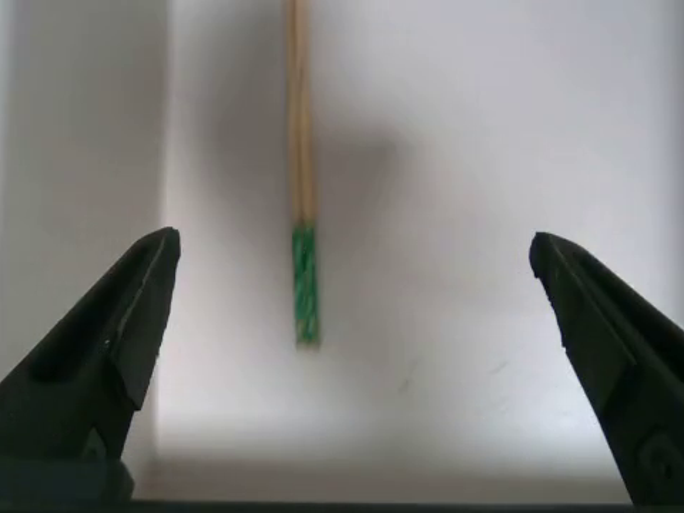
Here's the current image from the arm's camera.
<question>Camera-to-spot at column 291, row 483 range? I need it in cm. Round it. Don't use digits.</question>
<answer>twenty-seven centimetres</answer>
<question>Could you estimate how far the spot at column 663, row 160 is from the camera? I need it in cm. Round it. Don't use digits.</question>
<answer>twenty-five centimetres</answer>
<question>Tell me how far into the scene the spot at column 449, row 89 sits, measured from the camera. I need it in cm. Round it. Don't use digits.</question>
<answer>twenty-six centimetres</answer>
